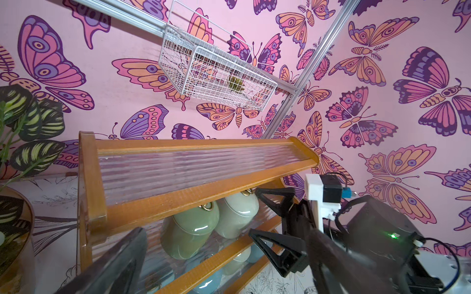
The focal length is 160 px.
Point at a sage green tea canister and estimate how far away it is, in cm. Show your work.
Location: (189, 227)
Edges: (161, 244), (217, 223)
Apparent size = sqrt((217 - 161)**2 + (244 - 223)**2) = 60 px
Physical size ~ 9.0 cm
Depth = focal length * physical size / apparent size = 160 * 9.0 / 60 = 24.0 cm
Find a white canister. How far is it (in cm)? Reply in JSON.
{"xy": [239, 205], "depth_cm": 28.4}
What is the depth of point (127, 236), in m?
0.081
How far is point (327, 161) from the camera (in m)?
0.750
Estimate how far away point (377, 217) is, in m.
0.243
